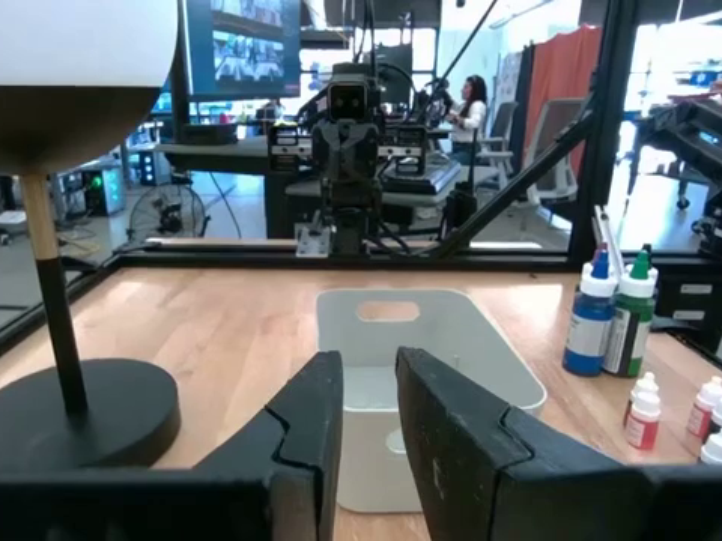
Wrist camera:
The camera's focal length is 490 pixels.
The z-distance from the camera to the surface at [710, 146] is 80.0 centimetres.
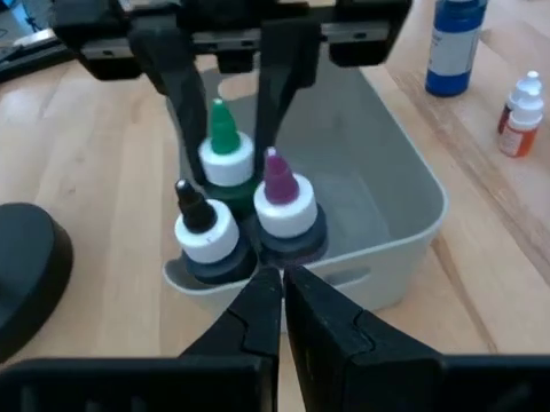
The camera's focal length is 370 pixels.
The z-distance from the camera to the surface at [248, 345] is 6.1 centimetres.
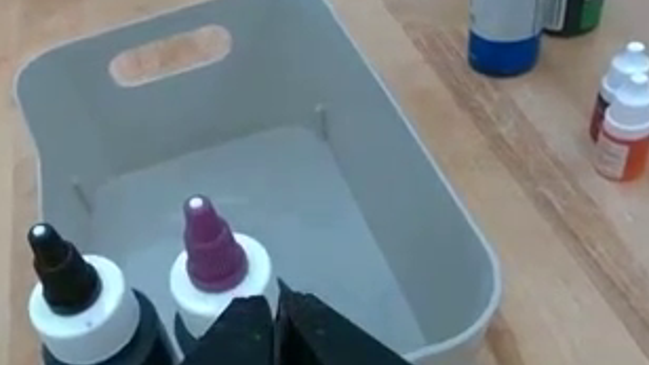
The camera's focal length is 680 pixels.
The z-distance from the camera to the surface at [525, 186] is 31.3 centimetres.
